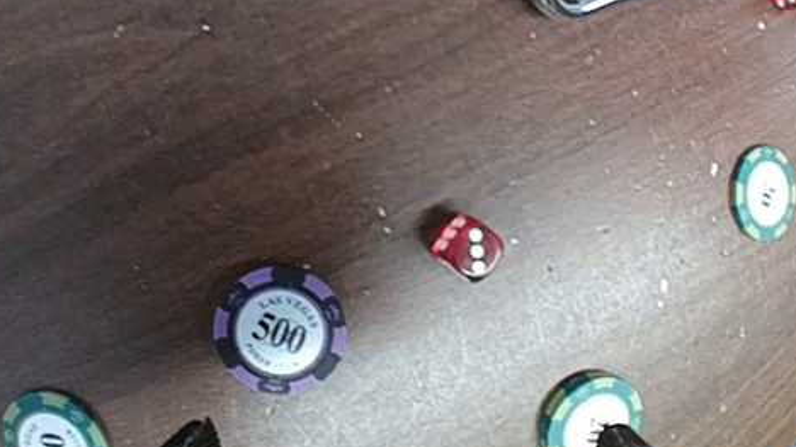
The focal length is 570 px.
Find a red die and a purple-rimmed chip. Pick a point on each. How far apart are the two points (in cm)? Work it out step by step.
Red die: at (466, 243), depth ≈ 16.6 cm
Purple-rimmed chip: at (278, 325), depth ≈ 16.3 cm
Gap across the image ≈ 6.1 cm
Depth gap = 16.6 - 16.3 = 0.3 cm
Total distance = √(gap across the image² + depth gap²) = √(6.1² + 0.3²) = 6.1 cm
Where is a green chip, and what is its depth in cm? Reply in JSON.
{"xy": [55, 444], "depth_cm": 14.9}
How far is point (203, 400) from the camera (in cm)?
16.3
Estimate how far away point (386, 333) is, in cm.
17.6
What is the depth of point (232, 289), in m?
0.16
